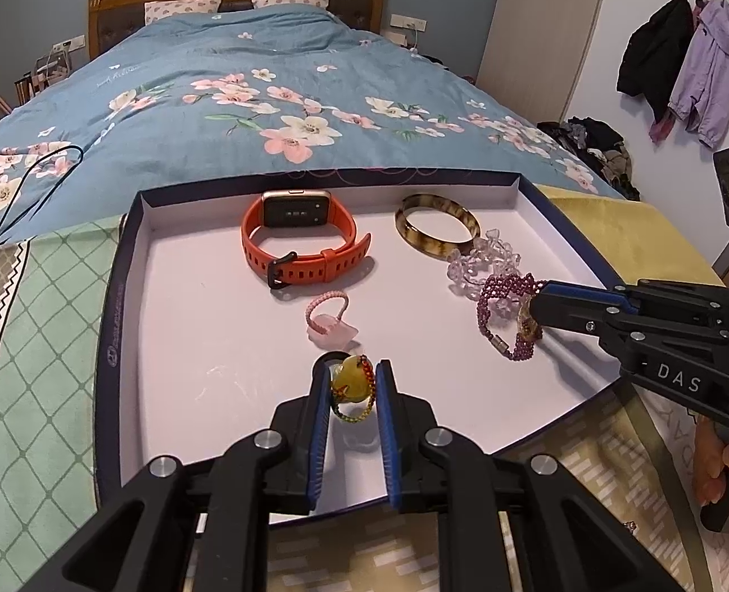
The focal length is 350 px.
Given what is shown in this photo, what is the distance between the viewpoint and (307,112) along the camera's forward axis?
0.520m

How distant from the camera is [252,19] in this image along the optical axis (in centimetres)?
122.7

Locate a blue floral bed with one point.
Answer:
(263,90)

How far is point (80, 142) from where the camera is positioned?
1.503ft

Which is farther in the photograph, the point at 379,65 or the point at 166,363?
the point at 379,65

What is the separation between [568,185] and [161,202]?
0.681 metres

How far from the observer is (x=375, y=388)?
11.3 centimetres

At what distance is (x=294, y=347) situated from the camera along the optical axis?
158mm

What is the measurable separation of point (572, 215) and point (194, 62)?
2.809 feet

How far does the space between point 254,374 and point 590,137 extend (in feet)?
5.796

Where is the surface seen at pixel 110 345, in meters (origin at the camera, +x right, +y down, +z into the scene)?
(-0.103, 0.021, 0.112)

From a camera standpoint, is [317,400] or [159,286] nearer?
[317,400]

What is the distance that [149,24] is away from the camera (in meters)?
1.085

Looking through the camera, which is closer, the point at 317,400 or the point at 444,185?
the point at 317,400

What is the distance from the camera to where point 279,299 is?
0.175 meters

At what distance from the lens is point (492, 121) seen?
0.764 meters

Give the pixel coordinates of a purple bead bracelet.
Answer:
(499, 309)

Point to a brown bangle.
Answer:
(434, 227)

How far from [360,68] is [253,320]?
3.463 ft

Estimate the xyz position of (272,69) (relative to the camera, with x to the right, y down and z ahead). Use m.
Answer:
(-0.221, -0.556, 0.697)

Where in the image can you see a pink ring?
(329, 317)

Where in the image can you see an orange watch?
(299, 253)

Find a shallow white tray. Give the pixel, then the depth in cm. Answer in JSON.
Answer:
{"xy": [201, 326], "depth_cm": 15.6}
